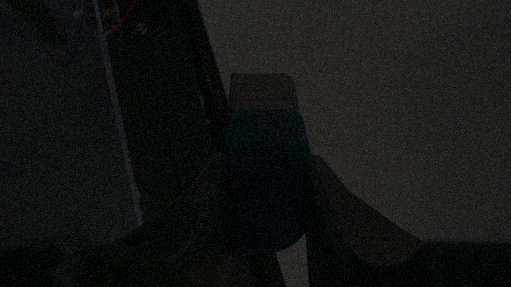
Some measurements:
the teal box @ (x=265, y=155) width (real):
2.3 centimeters
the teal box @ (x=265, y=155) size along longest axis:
6.2 centimeters
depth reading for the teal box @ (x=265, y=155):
11.8 centimeters
